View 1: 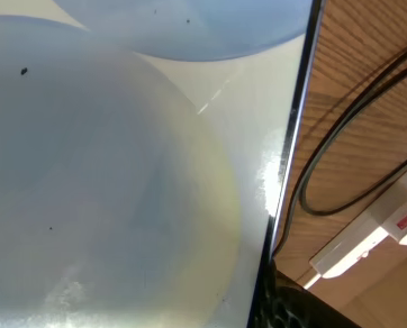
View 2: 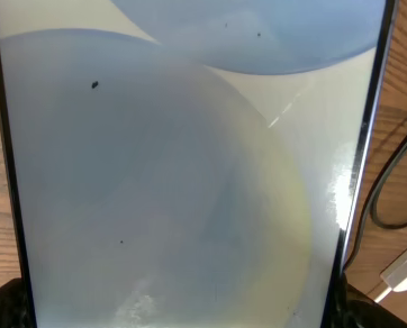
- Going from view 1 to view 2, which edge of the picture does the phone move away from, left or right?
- left
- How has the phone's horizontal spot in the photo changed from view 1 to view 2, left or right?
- right
